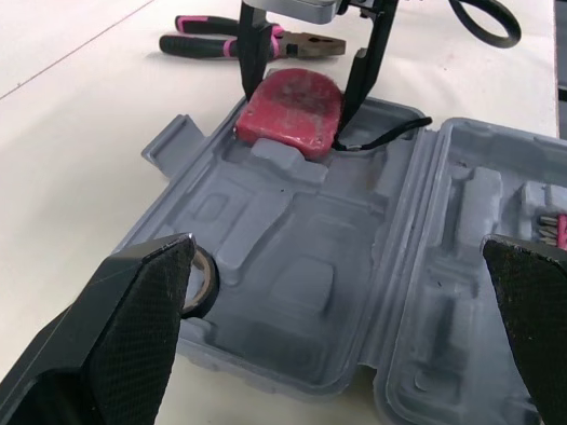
depth separation the surface at (271, 118) to the surface at (112, 79) = 0.075 metres
Euclidean distance the surface at (226, 173) to the surface at (348, 155) = 0.075 metres
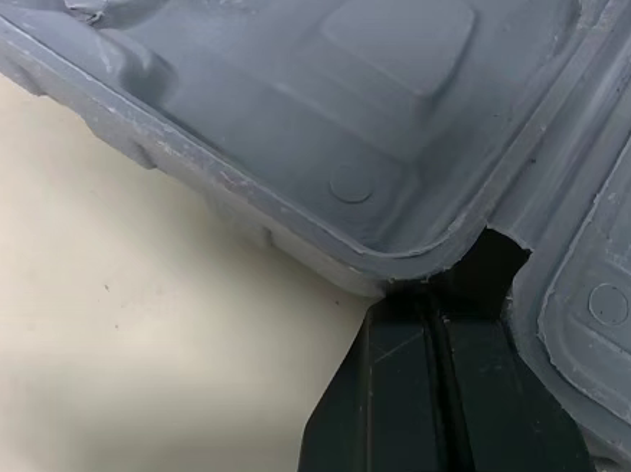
Euclidean distance the surface at (392, 92) to the surface at (340, 22) = 0.019 metres
